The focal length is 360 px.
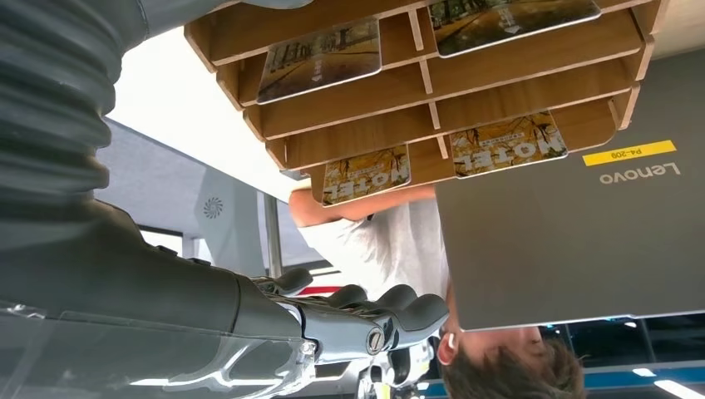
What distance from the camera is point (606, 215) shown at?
0.277 meters

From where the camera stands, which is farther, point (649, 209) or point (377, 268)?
point (377, 268)

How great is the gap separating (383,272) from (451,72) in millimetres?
539

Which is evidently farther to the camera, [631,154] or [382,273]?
[382,273]

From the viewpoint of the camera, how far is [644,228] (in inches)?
10.43

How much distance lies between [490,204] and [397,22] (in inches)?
7.82

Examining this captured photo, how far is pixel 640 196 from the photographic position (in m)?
0.276

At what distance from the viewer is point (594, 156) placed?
301 millimetres

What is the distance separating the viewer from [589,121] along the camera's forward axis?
0.185 meters

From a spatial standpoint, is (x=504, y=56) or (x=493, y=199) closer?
(x=504, y=56)

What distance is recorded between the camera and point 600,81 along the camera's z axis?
16.6 cm

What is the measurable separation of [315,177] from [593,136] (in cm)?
15.1

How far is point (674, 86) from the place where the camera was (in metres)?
0.310

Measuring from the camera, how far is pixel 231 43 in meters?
0.155

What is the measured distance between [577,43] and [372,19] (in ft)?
0.299

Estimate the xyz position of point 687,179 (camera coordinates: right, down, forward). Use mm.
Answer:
(257, -18, 271)

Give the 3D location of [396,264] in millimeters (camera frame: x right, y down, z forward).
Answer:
(86, 114, 673)
